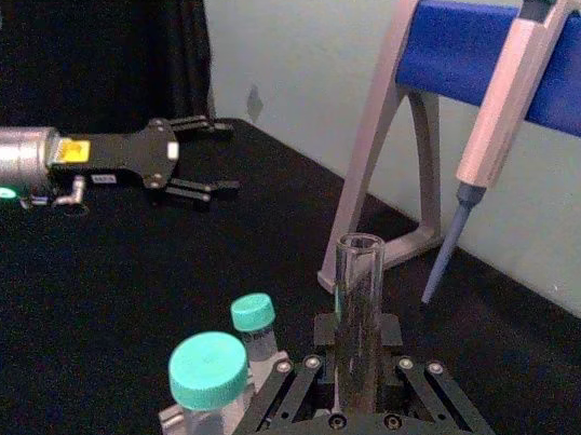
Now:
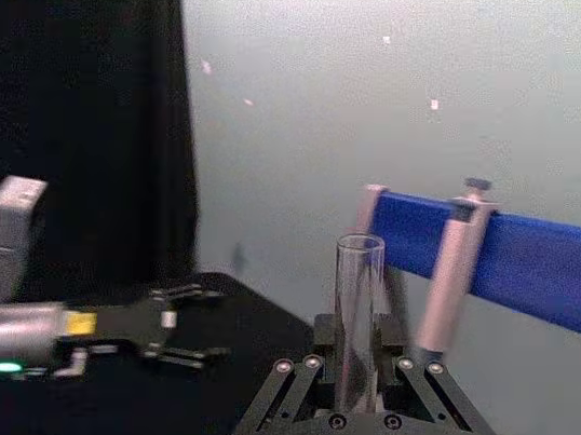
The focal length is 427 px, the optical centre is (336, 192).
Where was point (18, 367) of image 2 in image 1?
[14, 194]
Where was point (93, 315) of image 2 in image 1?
[88, 143]
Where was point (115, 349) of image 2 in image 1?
[114, 179]
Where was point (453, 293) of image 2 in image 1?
[505, 119]
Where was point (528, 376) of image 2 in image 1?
[569, 224]
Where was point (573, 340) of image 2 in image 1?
out of view
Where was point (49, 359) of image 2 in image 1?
[47, 188]
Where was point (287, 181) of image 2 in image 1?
[307, 9]
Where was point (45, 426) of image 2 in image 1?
[68, 254]
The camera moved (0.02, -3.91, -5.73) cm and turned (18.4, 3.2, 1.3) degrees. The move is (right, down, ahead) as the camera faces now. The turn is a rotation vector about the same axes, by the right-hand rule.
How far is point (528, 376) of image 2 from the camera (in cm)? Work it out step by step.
In image 1: (569, 224)
Lens distortion: small
Corrected for the turn = (569, 224) rotated by (-18.4, -3.2, -1.3) degrees = (558, 362)
Disparity in x = 558 - 528 = 30 px
Pixels from centre = 558 - 336 = 222 px
Depth = (focal length * move right - pixels from centre * move ahead) / disparity = (427 * 0.02 - 222 * (-5.73)) / 30 = (8.54 - (-1272.06)) / 30 = 1280.6 / 30 = 42.7 cm
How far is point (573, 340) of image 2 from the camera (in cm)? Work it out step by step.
In image 1: out of view, so can't triangulate
Depth ≈ 39.7 cm
